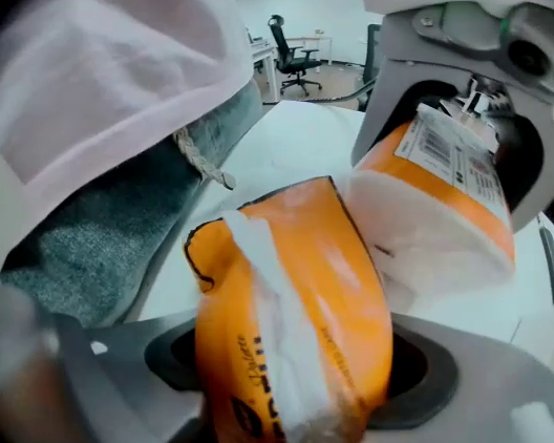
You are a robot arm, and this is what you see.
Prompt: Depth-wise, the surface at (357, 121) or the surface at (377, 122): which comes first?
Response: The surface at (377, 122)

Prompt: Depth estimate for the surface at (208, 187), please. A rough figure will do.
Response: 209mm

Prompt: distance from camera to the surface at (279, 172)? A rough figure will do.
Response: 193mm

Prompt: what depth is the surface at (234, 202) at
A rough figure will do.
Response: 185mm

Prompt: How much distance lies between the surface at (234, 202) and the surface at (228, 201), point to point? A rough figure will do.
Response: 9mm

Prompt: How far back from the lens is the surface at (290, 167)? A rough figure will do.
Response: 195mm

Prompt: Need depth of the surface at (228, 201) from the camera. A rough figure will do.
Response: 189mm

